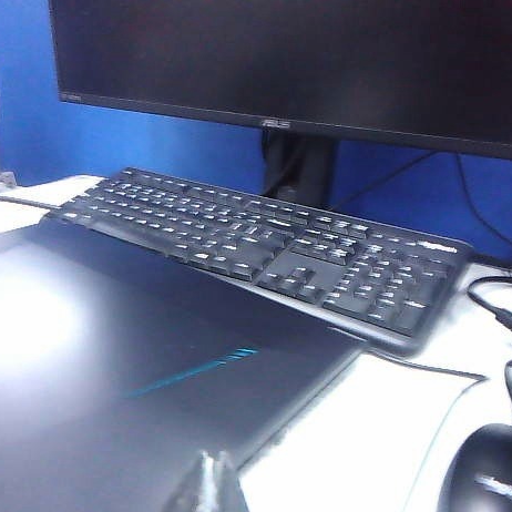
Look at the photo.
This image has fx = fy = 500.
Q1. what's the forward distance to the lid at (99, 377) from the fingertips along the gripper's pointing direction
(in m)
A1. 0.146

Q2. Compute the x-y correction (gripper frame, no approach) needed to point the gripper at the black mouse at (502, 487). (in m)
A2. 0.112 to the right and 0.115 down

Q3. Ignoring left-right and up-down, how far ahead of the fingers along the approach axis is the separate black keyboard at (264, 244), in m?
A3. 0.357

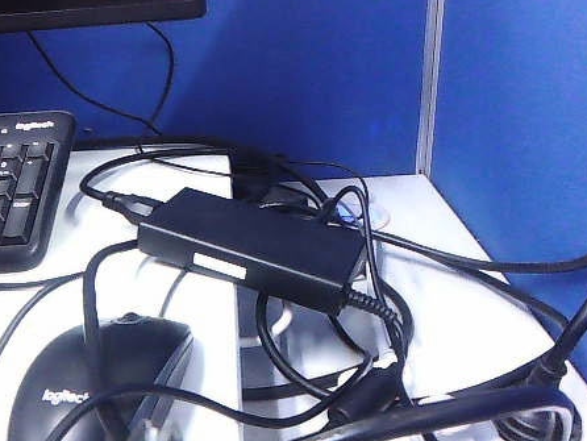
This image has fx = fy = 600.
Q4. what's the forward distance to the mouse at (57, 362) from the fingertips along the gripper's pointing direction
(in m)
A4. 0.110

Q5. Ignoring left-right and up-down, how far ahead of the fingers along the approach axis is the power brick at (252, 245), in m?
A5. 0.223

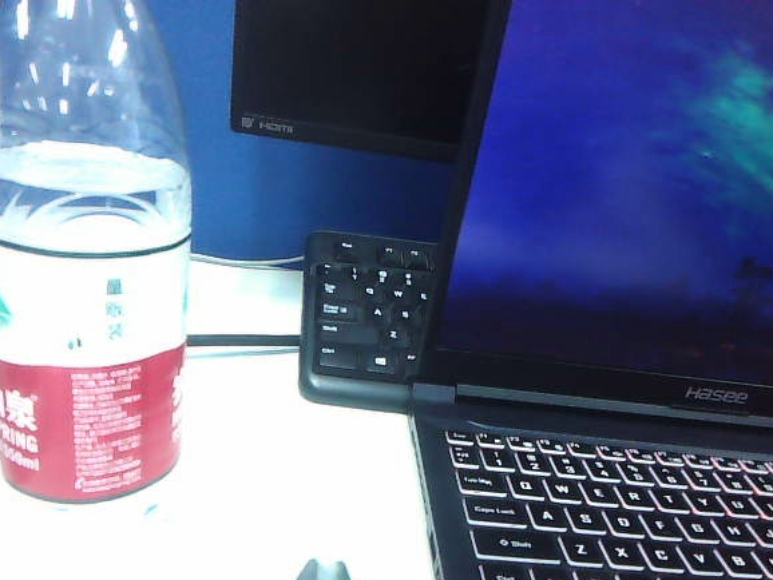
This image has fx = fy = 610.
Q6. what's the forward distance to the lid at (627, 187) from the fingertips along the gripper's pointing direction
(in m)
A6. 0.224

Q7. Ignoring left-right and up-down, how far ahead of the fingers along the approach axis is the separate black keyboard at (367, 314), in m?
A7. 0.292

